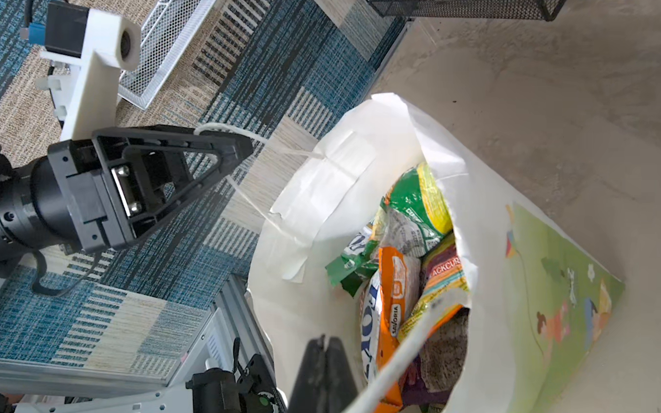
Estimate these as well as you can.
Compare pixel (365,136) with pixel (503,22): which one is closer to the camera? pixel (365,136)
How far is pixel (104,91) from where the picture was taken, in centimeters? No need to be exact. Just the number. 22
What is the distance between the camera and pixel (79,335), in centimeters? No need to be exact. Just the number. 67
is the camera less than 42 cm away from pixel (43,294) No
